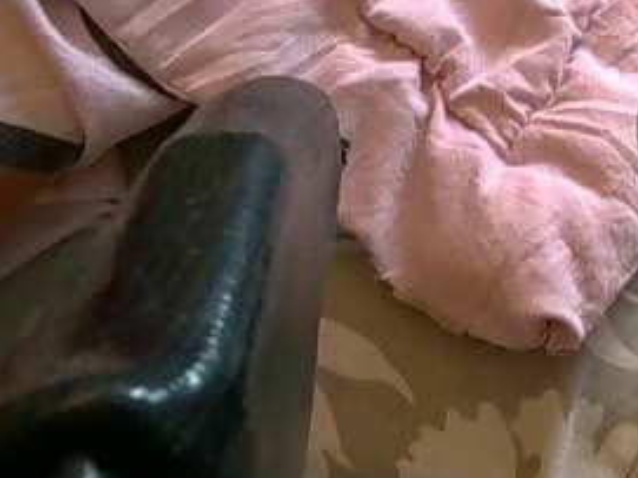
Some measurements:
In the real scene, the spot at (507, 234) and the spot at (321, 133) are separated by 0.149 m, point to point.
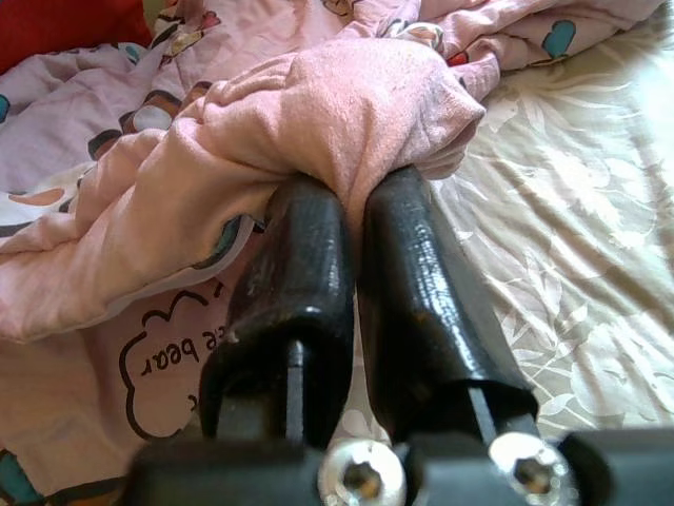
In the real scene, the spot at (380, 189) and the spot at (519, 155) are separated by 0.412 m, point to point.
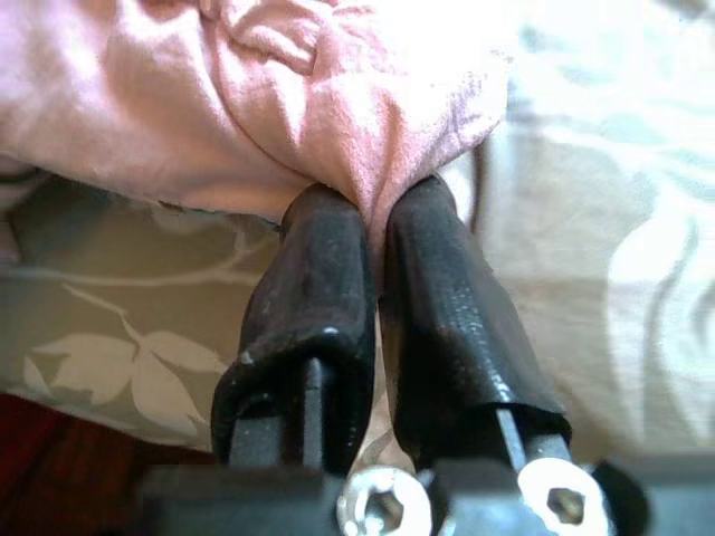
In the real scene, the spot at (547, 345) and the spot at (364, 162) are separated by 0.107 m, point to point.
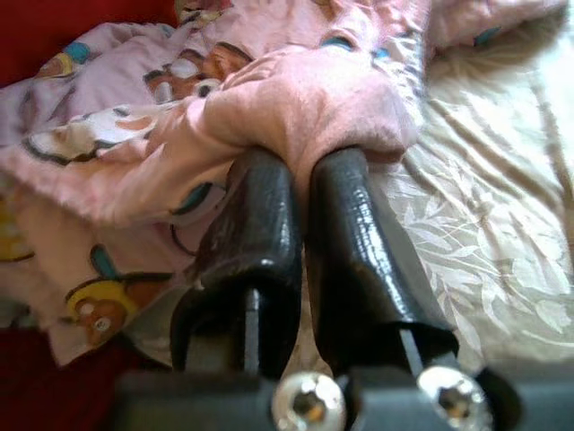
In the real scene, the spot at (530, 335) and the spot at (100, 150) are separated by 0.436 m, point to point.
